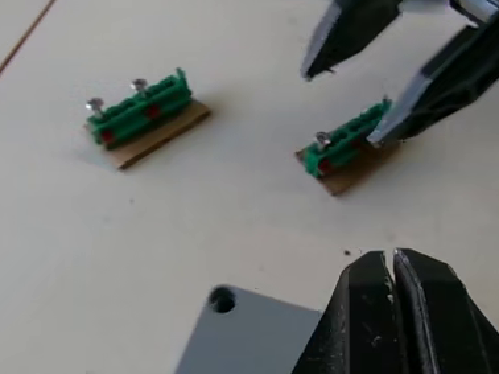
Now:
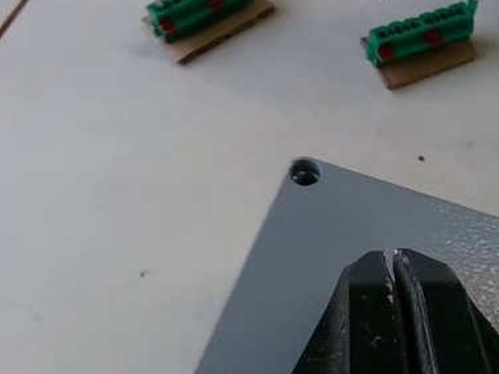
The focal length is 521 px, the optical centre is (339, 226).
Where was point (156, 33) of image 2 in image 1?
[97, 142]
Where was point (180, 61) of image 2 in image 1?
[120, 167]
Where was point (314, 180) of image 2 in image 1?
[232, 305]
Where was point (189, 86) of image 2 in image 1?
[129, 192]
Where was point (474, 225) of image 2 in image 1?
hidden
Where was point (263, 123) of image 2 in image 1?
[199, 226]
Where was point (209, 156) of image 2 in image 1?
[147, 261]
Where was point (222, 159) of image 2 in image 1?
[160, 263]
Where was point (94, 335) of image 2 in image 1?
out of view
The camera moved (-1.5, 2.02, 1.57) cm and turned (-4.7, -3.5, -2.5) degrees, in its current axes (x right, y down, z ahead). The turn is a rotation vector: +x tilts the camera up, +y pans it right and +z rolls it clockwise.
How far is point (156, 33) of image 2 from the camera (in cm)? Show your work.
Same point in image 1: (97, 142)
Lens distortion: small
Corrected for the turn = (97, 142) rotated by (4.7, 3.5, 2.5) degrees = (136, 90)
Parallax in y = 90 - 33 = 57 px
Pixels from centre = 90 - 226 = -136 px
Depth = (focal length * move down - pixels from centre * move ahead) / parallax = (521 * 2.02 - (-136) * 1.57) / 57 = (1052.42 - (-213.52)) / 57 = 1265.94 / 57 = 22.2 cm
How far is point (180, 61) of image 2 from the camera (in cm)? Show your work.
Same point in image 1: (120, 167)
Lens distortion: small
Corrected for the turn = (120, 167) rotated by (4.7, 3.5, 2.5) degrees = (158, 116)
Parallax in y = 116 - 61 = 55 px
Pixels from centre = 116 - 226 = -110 px
Depth = (focal length * move down - pixels from centre * move ahead) / parallax = (521 * 2.02 - (-110) * 1.57) / 55 = (1052.42 - (-172.7)) / 55 = 1225.12 / 55 = 22.3 cm
